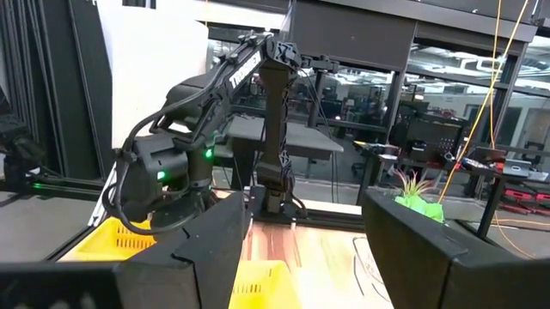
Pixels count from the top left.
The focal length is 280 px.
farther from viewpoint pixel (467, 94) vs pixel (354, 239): pixel (467, 94)
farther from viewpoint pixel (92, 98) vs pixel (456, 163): pixel (92, 98)
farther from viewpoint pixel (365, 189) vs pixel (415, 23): pixel (415, 23)
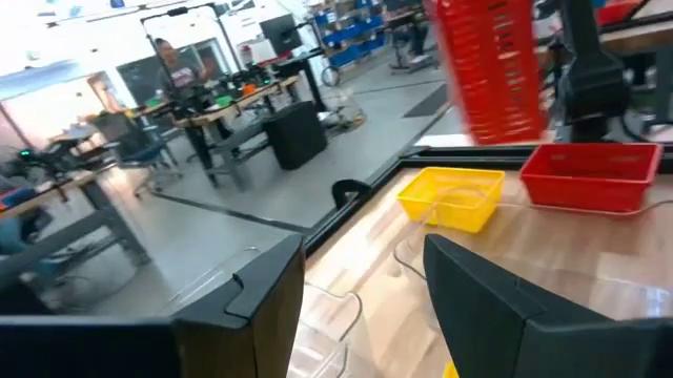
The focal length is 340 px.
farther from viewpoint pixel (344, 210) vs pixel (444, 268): pixel (344, 210)
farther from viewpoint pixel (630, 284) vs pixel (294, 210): pixel (294, 210)
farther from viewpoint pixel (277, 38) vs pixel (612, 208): pixel (277, 38)
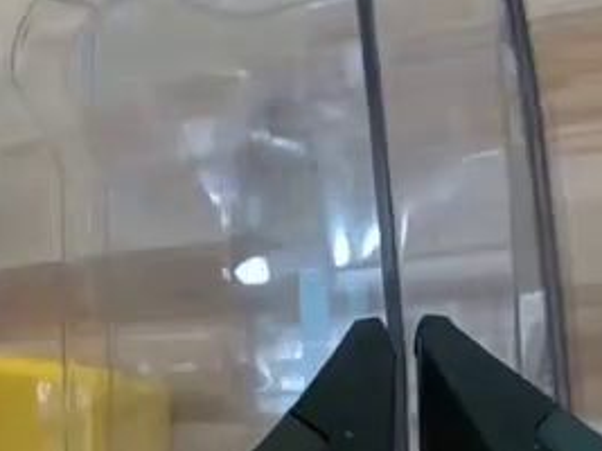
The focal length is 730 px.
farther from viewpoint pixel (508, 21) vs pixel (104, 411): pixel (104, 411)
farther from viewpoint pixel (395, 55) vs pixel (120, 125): pixel (120, 125)
